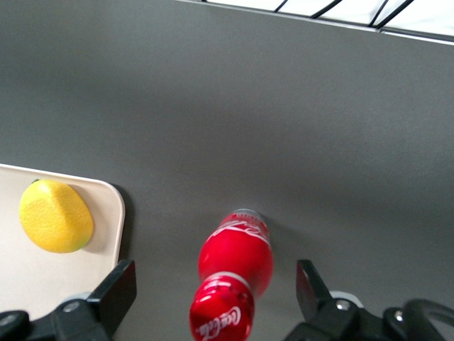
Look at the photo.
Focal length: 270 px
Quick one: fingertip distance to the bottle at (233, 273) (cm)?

2.6

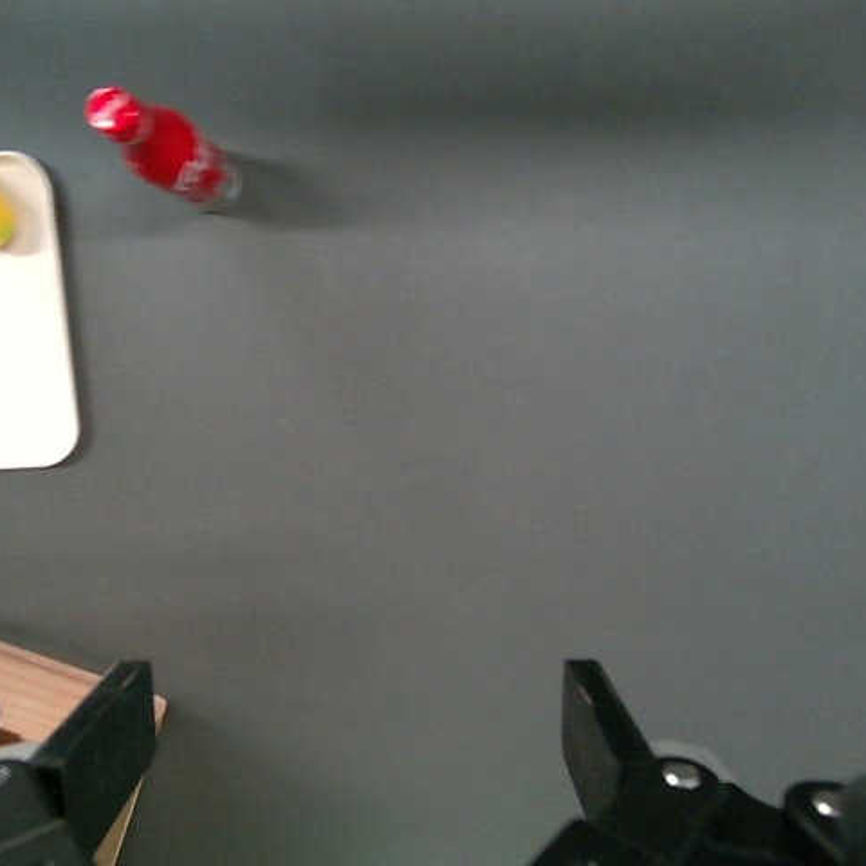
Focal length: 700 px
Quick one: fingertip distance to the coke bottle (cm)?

40.5

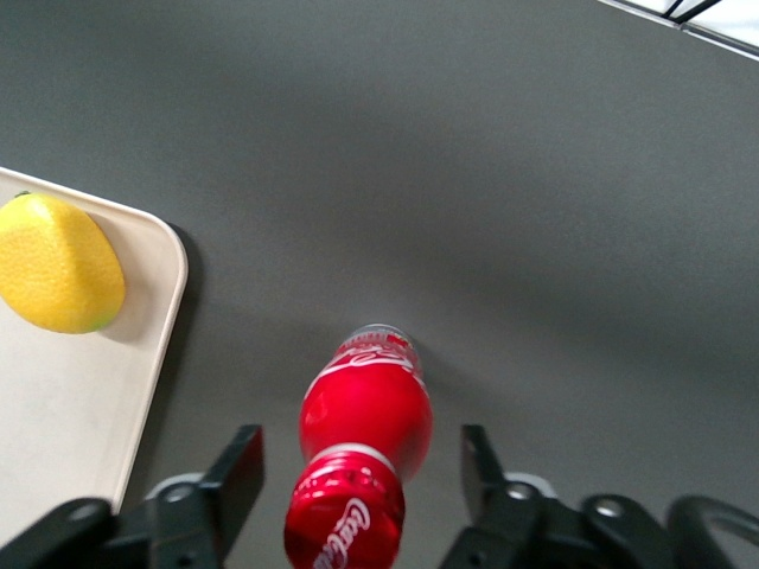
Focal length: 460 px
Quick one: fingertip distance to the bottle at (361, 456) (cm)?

4.5

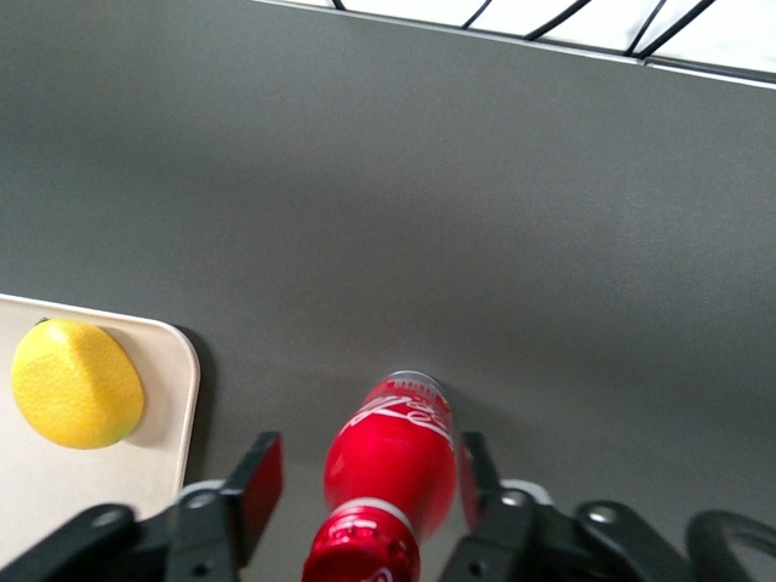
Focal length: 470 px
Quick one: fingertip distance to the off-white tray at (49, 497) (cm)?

27.5

